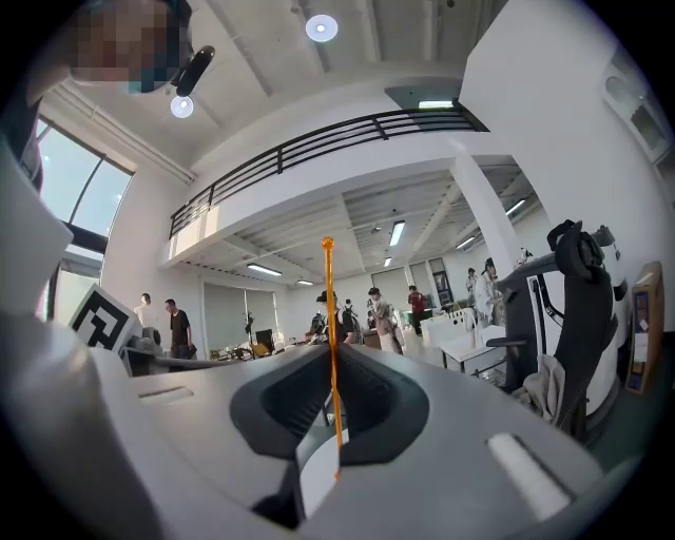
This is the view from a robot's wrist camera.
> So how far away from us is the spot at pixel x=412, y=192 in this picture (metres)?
2.311 metres
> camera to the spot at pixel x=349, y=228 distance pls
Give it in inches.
107.5 inches
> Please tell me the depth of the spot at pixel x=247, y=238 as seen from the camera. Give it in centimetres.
272.1 centimetres
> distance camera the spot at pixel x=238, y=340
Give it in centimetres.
411.2 centimetres
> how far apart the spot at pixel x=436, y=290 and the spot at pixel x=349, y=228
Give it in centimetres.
361.8 centimetres
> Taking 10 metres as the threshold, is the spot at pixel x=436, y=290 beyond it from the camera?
No
